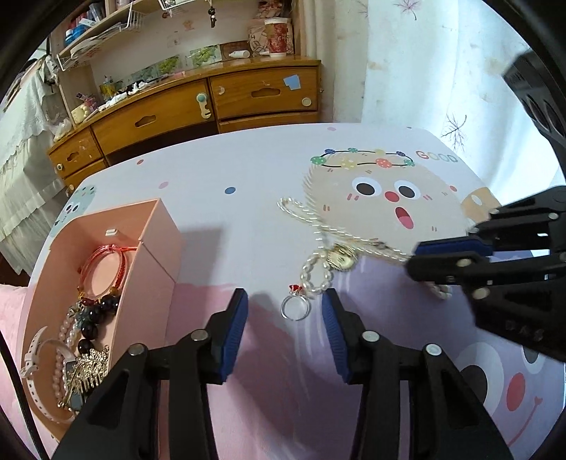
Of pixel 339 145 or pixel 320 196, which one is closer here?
pixel 320 196

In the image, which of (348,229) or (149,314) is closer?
(149,314)

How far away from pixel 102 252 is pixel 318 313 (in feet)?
0.650

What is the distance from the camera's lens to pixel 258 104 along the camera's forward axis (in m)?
0.587

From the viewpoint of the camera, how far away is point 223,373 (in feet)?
0.211

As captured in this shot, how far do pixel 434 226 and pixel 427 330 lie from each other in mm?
97

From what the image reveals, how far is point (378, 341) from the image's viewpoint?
7.0 centimetres

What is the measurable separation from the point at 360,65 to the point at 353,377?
50.5cm

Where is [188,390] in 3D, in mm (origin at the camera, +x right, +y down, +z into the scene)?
(-27, 44, 48)

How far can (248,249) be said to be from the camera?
157mm

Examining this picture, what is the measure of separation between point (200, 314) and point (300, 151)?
20.1 cm

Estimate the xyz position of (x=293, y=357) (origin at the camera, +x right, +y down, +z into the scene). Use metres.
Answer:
(0.006, 0.065, 0.109)

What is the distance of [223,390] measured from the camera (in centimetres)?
9.8

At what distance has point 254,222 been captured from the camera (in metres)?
0.173

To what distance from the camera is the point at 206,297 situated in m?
0.135

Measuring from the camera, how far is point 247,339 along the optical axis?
0.117 meters

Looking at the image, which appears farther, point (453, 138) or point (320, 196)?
point (453, 138)
